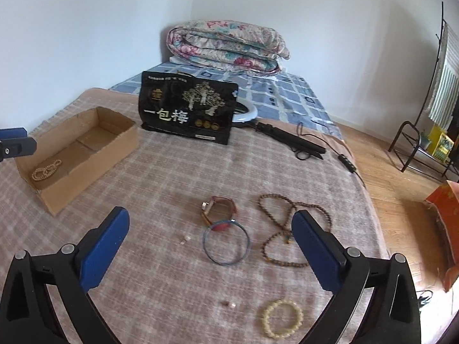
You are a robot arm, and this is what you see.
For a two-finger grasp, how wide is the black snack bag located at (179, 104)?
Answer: About 14.5 cm.
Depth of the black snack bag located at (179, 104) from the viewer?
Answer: Around 44.7 cm.
